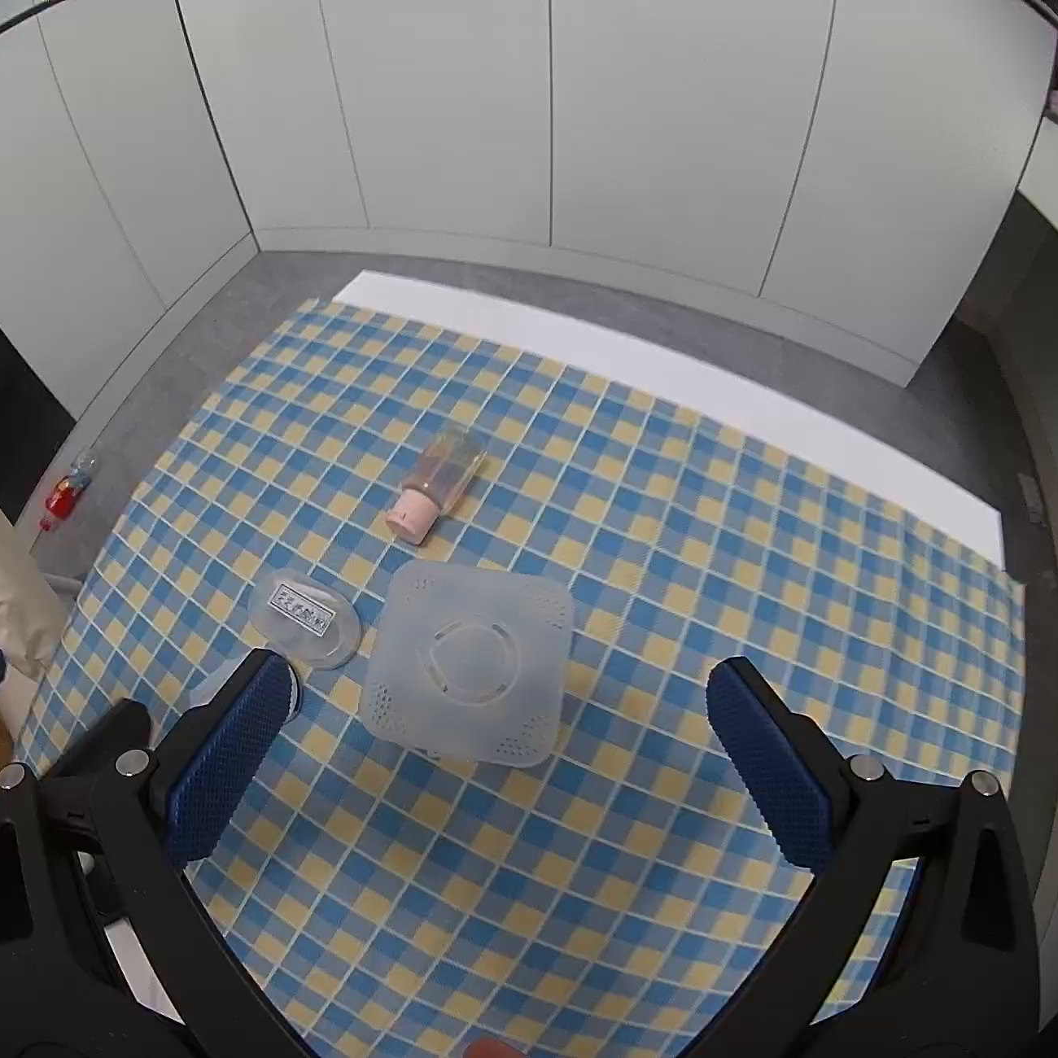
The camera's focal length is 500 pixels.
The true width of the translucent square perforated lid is 0.08 m.
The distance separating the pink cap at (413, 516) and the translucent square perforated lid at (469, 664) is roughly 0.07 m.
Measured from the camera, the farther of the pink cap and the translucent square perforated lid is the pink cap.
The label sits 0.21 m from the camera.
